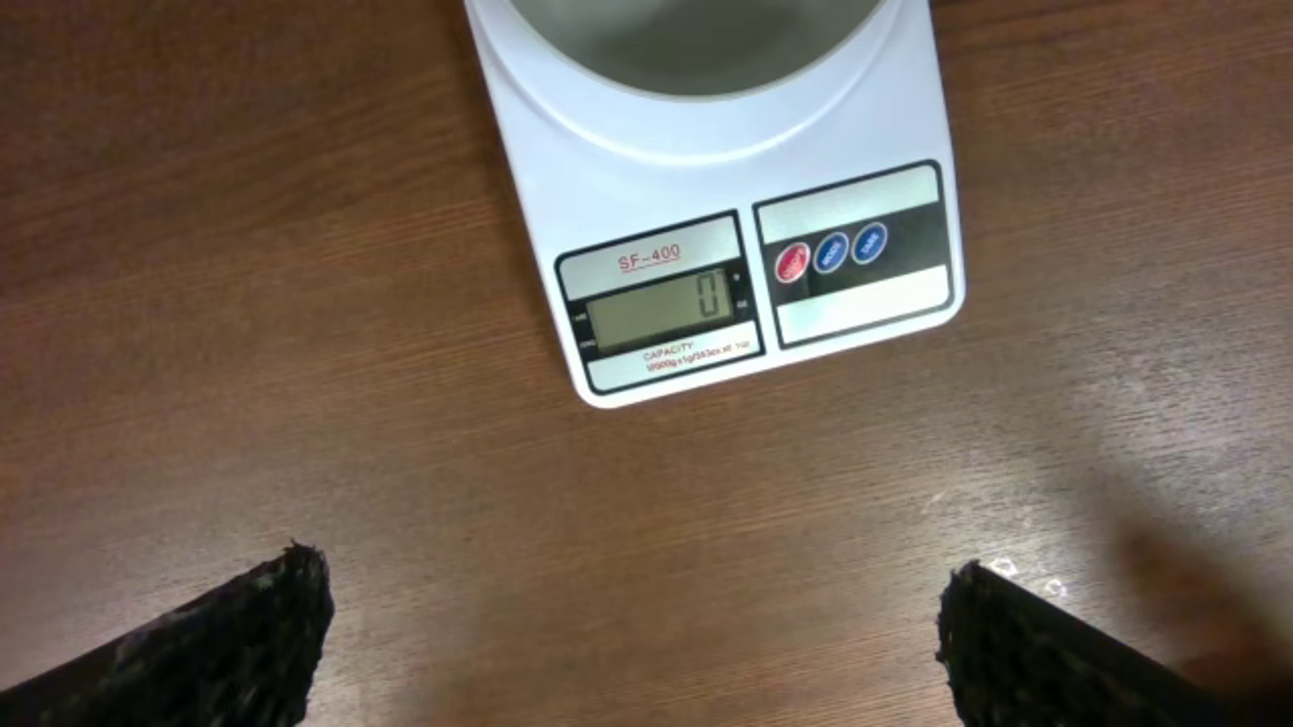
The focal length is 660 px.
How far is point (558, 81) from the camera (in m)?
0.210
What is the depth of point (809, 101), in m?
0.217
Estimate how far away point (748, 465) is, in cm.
27.5
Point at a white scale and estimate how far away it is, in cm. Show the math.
Location: (752, 257)
Edges: (521, 209), (944, 103)
Size in the image = sqrt((944 - 521)**2 + (209 - 103)**2) = 436 px
True size ~ 15.3 cm
Distance = focal length * true size / size in the image = 660 * 15.3 / 436 = 23.2 cm
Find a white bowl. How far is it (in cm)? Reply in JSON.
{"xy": [687, 37], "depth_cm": 20.4}
